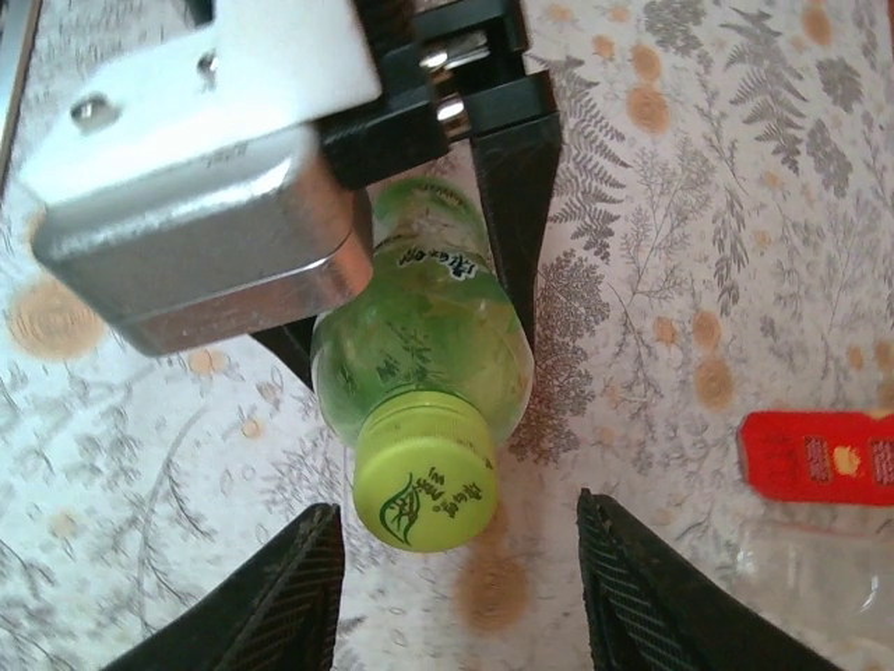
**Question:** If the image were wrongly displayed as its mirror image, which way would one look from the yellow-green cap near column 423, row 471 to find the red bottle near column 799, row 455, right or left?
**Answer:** left

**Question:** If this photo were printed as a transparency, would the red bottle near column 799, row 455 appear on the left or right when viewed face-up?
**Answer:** right

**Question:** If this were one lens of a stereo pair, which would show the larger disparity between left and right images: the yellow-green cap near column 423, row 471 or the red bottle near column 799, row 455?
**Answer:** the yellow-green cap

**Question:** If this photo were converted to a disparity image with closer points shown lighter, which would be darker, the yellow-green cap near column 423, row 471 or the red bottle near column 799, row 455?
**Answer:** the red bottle

